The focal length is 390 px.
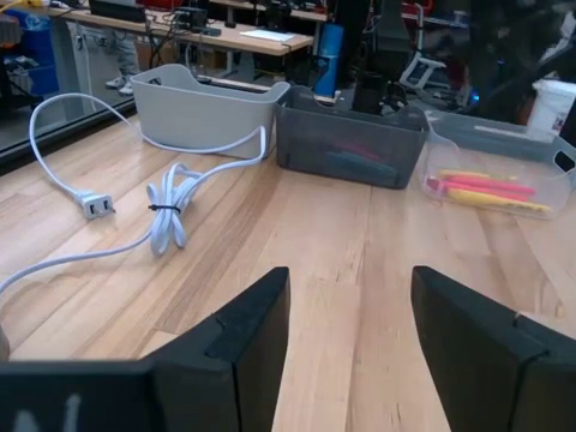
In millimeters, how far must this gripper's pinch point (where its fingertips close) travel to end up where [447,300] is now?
32

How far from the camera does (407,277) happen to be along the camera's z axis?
1.142ft

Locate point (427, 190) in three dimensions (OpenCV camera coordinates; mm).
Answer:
(186, -34, 502)

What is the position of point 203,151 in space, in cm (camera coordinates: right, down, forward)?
(-11.2, -8.6, 53.3)

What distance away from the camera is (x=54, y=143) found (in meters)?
0.499

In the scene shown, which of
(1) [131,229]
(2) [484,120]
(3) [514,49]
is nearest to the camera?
(1) [131,229]

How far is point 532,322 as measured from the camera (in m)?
0.068

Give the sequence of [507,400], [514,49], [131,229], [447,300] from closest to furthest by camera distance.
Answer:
[507,400]
[447,300]
[131,229]
[514,49]

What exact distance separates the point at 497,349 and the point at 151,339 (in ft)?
0.810

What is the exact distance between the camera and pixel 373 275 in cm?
34.6

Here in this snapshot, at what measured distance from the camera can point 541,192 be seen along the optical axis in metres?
0.470

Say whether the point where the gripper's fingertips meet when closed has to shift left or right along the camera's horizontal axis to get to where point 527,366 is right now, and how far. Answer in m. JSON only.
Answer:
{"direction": "right", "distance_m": 0.017}

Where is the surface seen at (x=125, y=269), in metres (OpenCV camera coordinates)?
(-0.130, 0.043, 0.323)

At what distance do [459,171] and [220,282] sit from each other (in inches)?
13.48

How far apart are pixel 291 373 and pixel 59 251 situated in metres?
0.221

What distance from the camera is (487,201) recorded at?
484 millimetres

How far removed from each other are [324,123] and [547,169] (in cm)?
43.1

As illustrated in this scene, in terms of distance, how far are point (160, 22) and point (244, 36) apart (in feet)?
1.414

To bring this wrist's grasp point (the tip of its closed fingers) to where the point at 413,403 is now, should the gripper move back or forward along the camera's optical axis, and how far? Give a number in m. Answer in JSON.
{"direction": "forward", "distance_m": 0.130}

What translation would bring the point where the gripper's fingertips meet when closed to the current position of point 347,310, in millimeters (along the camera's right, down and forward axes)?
(29, 55, 197)

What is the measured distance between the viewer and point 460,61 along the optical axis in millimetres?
454

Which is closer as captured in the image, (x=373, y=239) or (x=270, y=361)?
(x=270, y=361)

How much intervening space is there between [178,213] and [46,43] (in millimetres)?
3456

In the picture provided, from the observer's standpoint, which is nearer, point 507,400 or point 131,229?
point 507,400

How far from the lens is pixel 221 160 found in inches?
20.72

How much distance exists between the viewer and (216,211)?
41.4cm

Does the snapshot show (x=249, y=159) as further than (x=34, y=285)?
Yes
